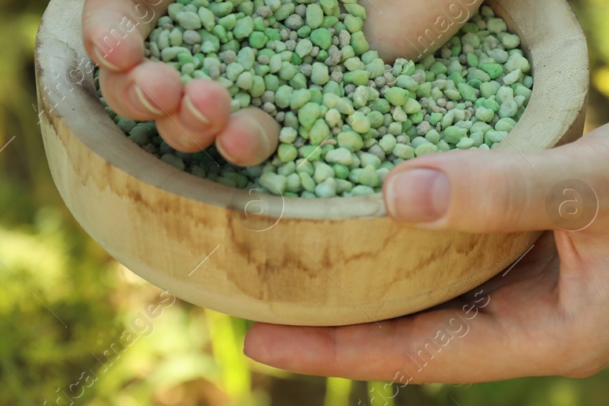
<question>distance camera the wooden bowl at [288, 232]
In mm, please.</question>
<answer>Roughly 420 millimeters.</answer>
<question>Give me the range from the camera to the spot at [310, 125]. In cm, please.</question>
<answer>Estimated at 46.8 centimeters.</answer>
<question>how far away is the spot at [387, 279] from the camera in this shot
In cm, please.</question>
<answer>Looks like 43.4 centimeters.</answer>
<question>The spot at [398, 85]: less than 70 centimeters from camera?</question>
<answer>yes</answer>
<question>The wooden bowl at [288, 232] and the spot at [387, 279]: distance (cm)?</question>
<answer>Somewhere around 3.3 centimeters.</answer>
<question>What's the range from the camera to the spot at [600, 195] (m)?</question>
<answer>0.438 meters, roughly.</answer>
